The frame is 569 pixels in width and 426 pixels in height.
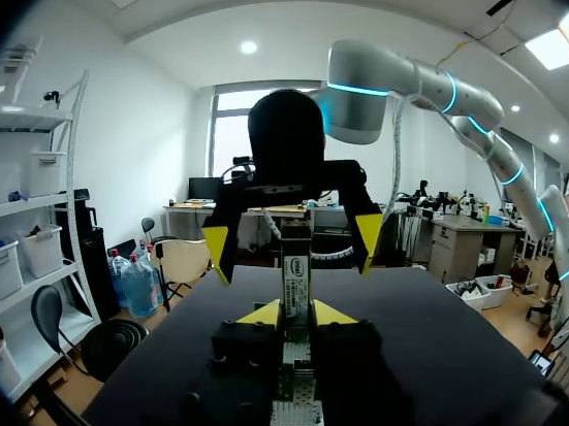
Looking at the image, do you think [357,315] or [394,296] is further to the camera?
[394,296]

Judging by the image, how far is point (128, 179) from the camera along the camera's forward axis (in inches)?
74.63

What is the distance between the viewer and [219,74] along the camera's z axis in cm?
251.2

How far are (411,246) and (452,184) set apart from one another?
4.115 ft

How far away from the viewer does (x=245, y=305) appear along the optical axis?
43.7 centimetres

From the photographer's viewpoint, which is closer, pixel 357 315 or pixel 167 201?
pixel 357 315

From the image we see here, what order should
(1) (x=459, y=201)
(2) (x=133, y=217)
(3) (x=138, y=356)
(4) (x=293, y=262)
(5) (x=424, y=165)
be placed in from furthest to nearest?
1. (5) (x=424, y=165)
2. (1) (x=459, y=201)
3. (2) (x=133, y=217)
4. (3) (x=138, y=356)
5. (4) (x=293, y=262)

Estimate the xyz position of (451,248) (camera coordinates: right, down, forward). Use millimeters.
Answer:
(1429, 291, 1440)

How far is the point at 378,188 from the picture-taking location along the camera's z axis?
2868 mm

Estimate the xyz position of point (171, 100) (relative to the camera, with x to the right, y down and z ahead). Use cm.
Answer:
(-157.0, -155.8, 242.1)

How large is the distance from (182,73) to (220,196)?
10.400ft

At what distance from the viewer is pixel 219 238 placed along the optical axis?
146 millimetres

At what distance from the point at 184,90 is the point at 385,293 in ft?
11.381

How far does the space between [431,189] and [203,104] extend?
370.2cm

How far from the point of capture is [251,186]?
0.662ft

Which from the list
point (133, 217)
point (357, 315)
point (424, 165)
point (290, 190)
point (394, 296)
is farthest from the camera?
point (424, 165)

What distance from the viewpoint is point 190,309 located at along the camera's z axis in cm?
39.8

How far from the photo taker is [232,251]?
0.159m

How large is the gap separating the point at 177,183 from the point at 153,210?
0.635 m

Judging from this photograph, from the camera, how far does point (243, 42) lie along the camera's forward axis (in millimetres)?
1784

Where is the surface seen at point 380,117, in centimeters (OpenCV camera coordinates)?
(14.2, -14.6, 28.1)

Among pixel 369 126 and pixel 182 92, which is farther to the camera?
pixel 182 92

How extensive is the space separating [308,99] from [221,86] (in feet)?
11.613
